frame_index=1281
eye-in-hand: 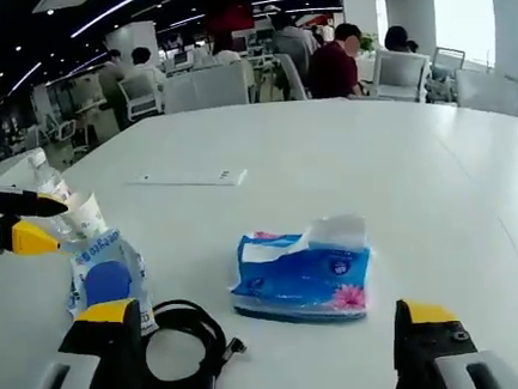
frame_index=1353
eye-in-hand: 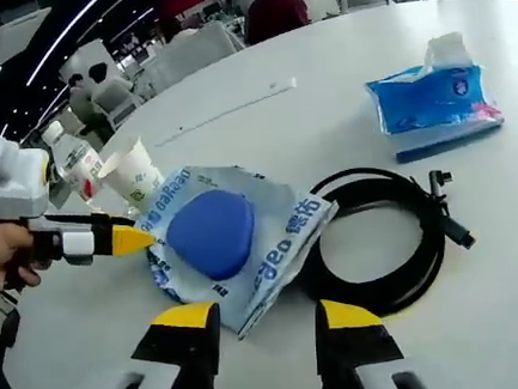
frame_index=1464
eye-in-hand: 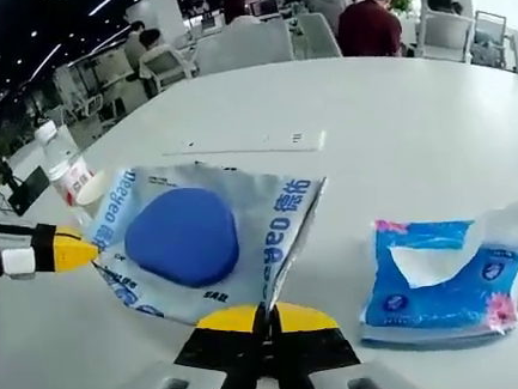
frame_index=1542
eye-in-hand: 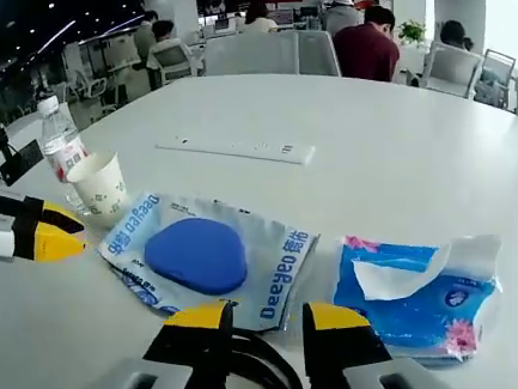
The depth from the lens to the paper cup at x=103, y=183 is 266 mm.
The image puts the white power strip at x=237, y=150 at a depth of 433 mm.
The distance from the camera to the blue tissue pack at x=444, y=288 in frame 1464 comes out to 139 mm.
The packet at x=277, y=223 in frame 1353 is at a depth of 190 mm.
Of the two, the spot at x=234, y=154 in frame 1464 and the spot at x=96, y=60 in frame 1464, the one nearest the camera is the spot at x=234, y=154 in frame 1464.
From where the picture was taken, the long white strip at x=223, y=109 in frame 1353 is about 477 mm away.
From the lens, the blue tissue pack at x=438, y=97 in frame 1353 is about 187 mm away.
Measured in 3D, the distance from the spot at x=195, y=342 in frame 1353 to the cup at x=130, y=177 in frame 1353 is 259 mm.
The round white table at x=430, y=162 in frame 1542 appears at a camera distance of 358 mm.
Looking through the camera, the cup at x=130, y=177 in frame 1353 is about 282 mm away.
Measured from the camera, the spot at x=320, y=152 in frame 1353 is 261 mm away.
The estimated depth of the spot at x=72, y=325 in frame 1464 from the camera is 214 mm.
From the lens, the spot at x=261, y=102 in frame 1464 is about 569 mm away.
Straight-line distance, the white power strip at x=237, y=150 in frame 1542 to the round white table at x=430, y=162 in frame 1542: 341 mm.
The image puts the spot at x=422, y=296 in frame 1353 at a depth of 126 mm.
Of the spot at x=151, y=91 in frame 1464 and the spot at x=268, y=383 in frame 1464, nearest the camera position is the spot at x=268, y=383 in frame 1464.
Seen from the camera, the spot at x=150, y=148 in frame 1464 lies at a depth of 522 mm.
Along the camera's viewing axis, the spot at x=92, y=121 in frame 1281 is 3897 mm out.
